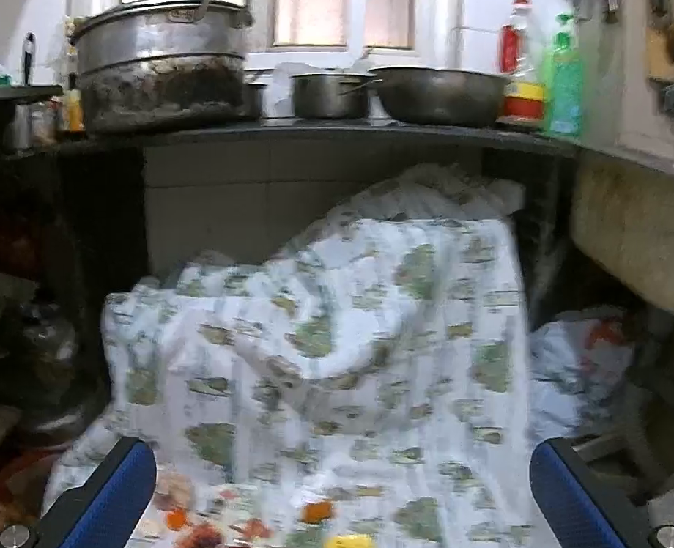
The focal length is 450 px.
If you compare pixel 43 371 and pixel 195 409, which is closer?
pixel 195 409

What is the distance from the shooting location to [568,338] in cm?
70.0

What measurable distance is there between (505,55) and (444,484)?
2.467 ft

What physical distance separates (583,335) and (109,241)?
87.6cm

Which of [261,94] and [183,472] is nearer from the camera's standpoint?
[183,472]

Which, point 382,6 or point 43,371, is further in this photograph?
point 382,6

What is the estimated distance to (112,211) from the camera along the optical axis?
78.8 centimetres

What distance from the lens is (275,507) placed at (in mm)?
540

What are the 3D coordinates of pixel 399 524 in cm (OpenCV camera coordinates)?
(8.1, 32.4, 51.6)

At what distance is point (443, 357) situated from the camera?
2.034ft

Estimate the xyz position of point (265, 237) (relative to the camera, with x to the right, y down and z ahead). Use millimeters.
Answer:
(-154, -79, 963)

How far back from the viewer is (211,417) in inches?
20.58

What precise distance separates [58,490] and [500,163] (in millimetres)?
882

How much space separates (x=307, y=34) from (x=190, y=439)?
0.904 m

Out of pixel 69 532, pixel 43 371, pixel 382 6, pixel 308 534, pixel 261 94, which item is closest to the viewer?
pixel 69 532

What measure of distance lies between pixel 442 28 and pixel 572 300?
0.643 metres

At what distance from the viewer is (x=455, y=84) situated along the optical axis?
65.1 cm

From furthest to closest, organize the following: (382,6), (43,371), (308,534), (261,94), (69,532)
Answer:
(382,6), (261,94), (43,371), (308,534), (69,532)

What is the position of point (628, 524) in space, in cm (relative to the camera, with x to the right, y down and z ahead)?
(5.8, 4.9, 6.5)

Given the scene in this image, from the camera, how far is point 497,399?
0.608m

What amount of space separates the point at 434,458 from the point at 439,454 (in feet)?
0.033

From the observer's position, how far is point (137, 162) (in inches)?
34.52

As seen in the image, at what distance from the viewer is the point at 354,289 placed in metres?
0.588
